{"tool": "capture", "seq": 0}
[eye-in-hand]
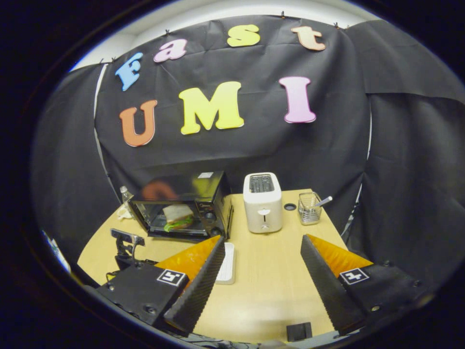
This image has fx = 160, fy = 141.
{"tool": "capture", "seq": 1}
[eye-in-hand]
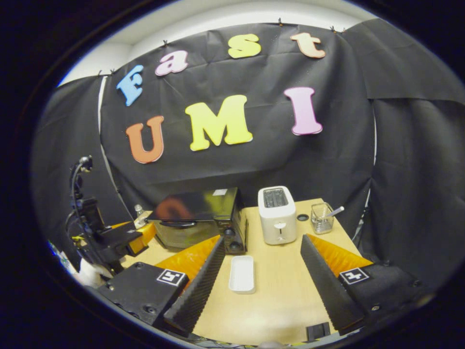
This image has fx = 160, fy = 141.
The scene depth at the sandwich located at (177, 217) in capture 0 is 52.9 cm.
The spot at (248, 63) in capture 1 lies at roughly 67.0 cm from the camera.
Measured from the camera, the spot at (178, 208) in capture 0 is 53.7 cm away.
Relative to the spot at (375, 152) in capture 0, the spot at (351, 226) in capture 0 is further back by 23.0 cm.
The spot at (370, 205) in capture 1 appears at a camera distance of 70.7 cm.
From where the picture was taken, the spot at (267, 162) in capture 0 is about 78.0 cm away.
